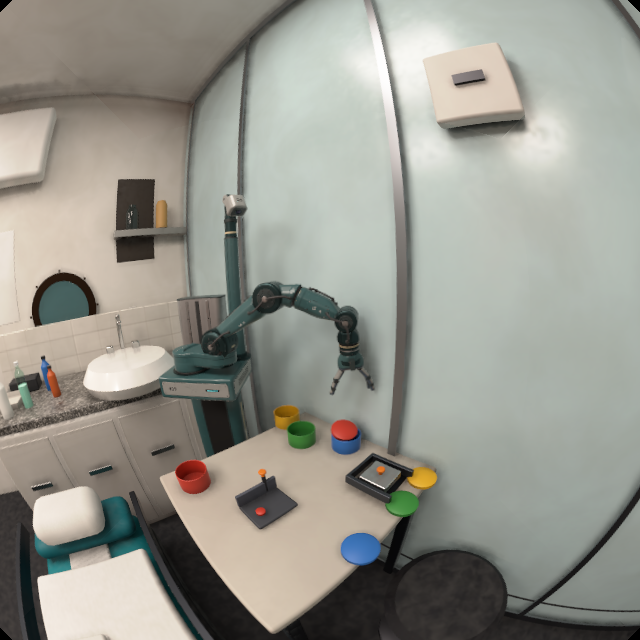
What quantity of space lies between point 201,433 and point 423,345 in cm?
100.8

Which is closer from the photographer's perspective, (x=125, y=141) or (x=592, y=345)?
(x=592, y=345)

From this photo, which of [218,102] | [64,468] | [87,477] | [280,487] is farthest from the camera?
[218,102]

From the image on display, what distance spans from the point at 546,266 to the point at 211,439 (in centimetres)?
134.6

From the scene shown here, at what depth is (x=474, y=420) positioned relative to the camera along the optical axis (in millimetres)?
595

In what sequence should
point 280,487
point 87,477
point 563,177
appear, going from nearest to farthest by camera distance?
point 563,177, point 280,487, point 87,477

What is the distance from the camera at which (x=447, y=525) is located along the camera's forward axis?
26.33 inches

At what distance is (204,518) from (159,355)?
3.038 ft

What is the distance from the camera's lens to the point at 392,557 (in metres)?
0.825

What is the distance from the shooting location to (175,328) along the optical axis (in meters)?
1.725

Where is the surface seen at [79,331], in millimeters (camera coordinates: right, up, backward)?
(-1526, -73, -1214)

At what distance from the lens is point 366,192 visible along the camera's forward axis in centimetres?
71.4

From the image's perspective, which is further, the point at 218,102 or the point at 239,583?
the point at 218,102

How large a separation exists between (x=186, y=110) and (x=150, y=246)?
1.248 m

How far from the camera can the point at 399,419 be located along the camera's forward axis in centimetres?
74.4

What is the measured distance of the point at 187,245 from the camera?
173.9 centimetres

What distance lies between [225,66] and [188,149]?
29.05 inches

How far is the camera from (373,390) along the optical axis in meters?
0.802

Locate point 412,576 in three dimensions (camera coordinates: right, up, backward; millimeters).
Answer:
(296, -820, -537)

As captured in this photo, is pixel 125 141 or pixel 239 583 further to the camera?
pixel 125 141

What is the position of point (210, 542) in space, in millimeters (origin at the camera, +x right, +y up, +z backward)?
(-262, -532, -446)

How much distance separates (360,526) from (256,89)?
5.864 ft

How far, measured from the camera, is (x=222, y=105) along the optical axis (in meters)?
1.222
